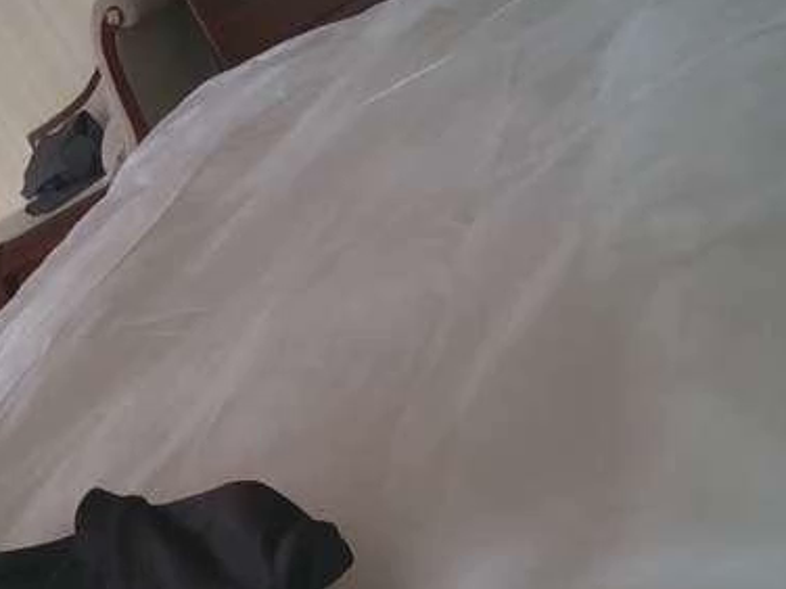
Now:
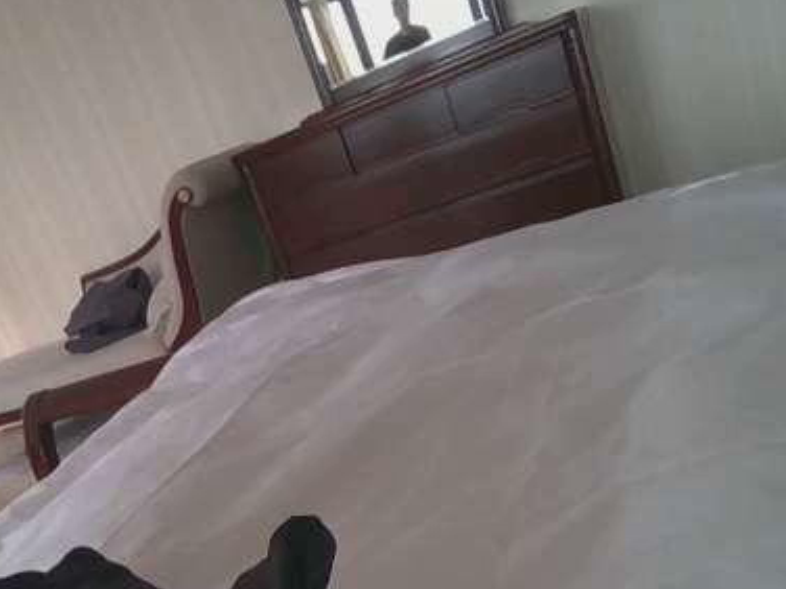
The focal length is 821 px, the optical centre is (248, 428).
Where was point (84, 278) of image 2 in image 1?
[32, 135]
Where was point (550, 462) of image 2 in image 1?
[516, 132]
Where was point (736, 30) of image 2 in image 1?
out of view
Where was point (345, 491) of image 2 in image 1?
[300, 223]
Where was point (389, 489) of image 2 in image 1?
[345, 207]
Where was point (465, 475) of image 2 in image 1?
[424, 170]
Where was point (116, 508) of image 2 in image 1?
[68, 305]
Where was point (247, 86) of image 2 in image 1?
out of view
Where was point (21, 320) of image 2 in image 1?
out of view
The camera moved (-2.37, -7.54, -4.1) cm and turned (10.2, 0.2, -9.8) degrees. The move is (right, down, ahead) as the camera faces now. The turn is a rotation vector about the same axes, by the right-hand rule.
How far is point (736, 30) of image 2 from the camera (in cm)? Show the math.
Match in image 1: out of view, so can't triangulate
Estimated depth ≈ 254.8 cm
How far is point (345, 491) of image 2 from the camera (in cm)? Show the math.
Match in image 1: (300, 223)
Lens distortion: small
Without the rotation = (300, 223) rotated by (-10.2, -0.2, 9.8) degrees = (317, 384)
Shift in y = 384 − 491 = -107 px
Pixels from centre = 384 − 428 = -44 px
Depth = (focal length × move down − pixels from centre × move ahead) / shift = (821 × (-7.54) − (-44) × (-4.1)) / (-107) = (-6190.34 − 180.4) / (-107) = -6370.74 / (-107) = 59.5 cm
